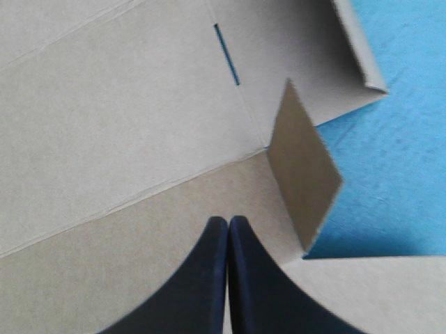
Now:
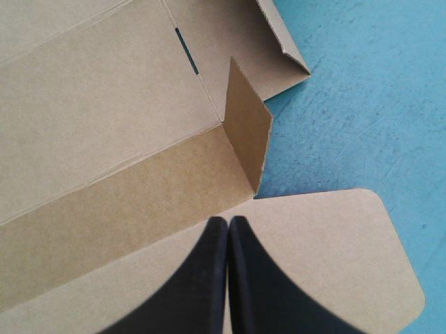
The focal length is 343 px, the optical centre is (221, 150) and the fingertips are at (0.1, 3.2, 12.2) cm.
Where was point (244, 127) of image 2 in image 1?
[297, 170]
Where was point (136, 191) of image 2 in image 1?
[160, 228]
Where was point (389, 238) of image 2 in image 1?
out of view
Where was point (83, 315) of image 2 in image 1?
out of view
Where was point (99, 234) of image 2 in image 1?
[116, 279]
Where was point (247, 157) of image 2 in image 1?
[297, 206]
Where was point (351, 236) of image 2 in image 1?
[424, 311]
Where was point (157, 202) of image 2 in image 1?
[183, 247]
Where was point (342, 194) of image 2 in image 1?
[418, 261]
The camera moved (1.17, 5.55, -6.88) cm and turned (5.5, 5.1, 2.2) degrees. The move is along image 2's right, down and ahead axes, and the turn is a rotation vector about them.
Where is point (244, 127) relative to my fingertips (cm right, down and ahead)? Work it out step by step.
Same point in image 1: (297, 170)
Lens distortion: small
Corrected for the turn = (297, 170) rotated by (-5.5, -5.1, -2.2) degrees = (267, 200)
Disparity in y = 200 - 127 = 73 px
Pixels from centre = 200 - 150 = 50 px
Depth = (focal length × move down - pixels from centre × move ahead) / disparity = (343 × 5.55 - 50 × (-6.88)) / 73 = (1903.65 - (-344)) / 73 = 2247.65 / 73 = 30.8 cm
Right of the camera = (x - centre x) × depth / focal length = (244 - 221) × 30.8 / 343 = 2.1 cm
Down from the camera = (y - centre y) × depth / focal length = (127 - 150) × 30.8 / 343 = -2.1 cm
Offset = (right, down, depth) - fingertips = (2.1, -2.1, 30.8) - (0.1, 3.2, 12.2) = (2.0, -5.3, 18.6) cm
Would closing now pinch that exact spot? no
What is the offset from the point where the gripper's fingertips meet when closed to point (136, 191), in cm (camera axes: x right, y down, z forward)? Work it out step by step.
Same point in image 1: (160, 228)
Lens distortion: small
Corrected for the turn = (160, 228) rotated by (-5.5, -5.1, -2.2) degrees = (130, 269)
Disparity in y = 269 - 191 = 78 px
Pixels from centre = 269 - 150 = 119 px
Depth = (focal length × move down - pixels from centre × move ahead) / disparity = (343 × 5.55 - 119 × (-6.88)) / 78 = (1903.65 - (-818.72)) / 78 = 2722.37 / 78 = 34.9 cm
Right of the camera = (x - centre x) × depth / focal length = (136 - 221) × 34.9 / 343 = -8.6 cm
Down from the camera = (y - centre y) × depth / focal length = (191 - 150) × 34.9 / 343 = 4.2 cm
Offset = (right, down, depth) - fingertips = (-8.6, 4.2, 34.9) - (0.1, 3.2, 12.2) = (-8.7, 1.0, 22.7) cm
Would closing now pinch that exact spot? no
